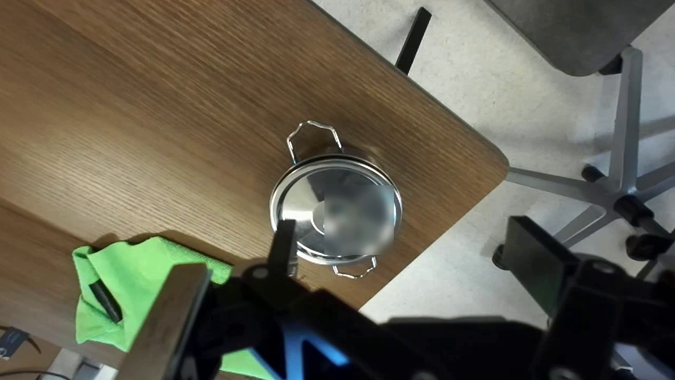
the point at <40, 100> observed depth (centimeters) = 29
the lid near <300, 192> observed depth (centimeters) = 28
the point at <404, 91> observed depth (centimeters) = 27
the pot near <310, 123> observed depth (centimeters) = 29
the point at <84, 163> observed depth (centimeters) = 31
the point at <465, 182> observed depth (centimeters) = 30
